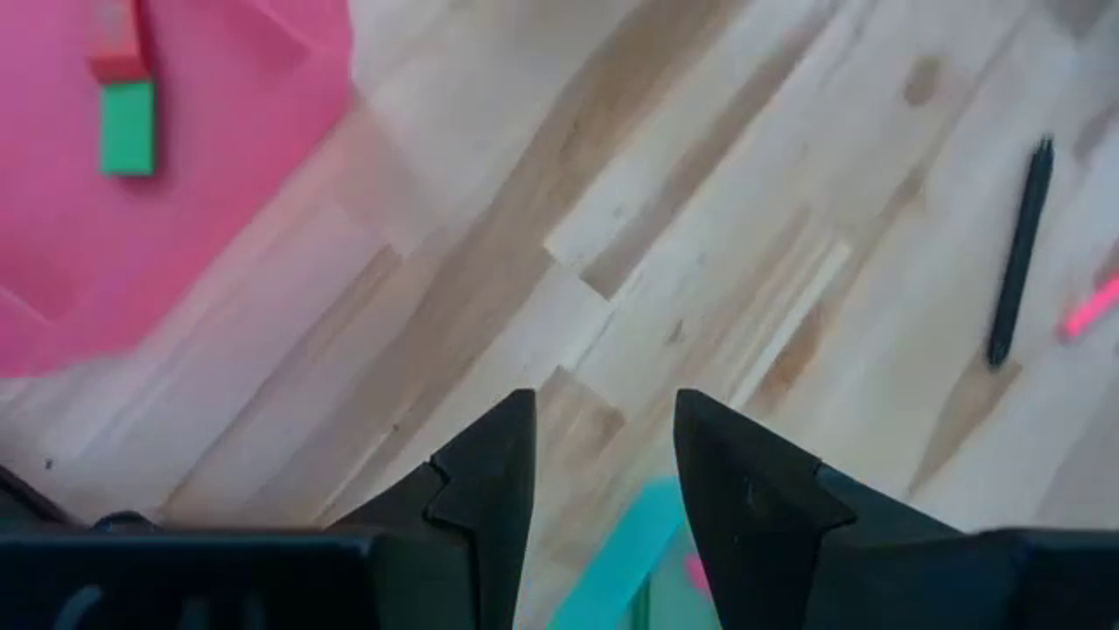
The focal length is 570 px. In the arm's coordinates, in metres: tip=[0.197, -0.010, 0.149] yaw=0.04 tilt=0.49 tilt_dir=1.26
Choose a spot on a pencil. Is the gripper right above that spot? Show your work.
Pencil: pixel (1039, 175)
Going straight down, the gripper lands at: (524, 396)
Error right in the picture ≈ 0.304 m
Error up in the picture ≈ 0.127 m
Picture right, in the arm's axes = (cos(yaw), sin(yaw)) = (cos(0.04), sin(0.04)) = (0.999, 0.040)
Picture up, in the arm's axes = (-sin(yaw), cos(yaw)) = (-0.040, 0.999)
Move = error right · picture right + error up · picture up = 0.304 · (0.999, 0.040) + 0.127 · (-0.040, 0.999) = (0.299, 0.139) m
New position = tip + move = (0.197, -0.010) + (0.299, 0.139) = (0.496, 0.129) m
Length of the move = √(0.299² + 0.139²) = 0.330 m
Lined up (within 0.02 m)? 0.330 ≥ 0.02, so no
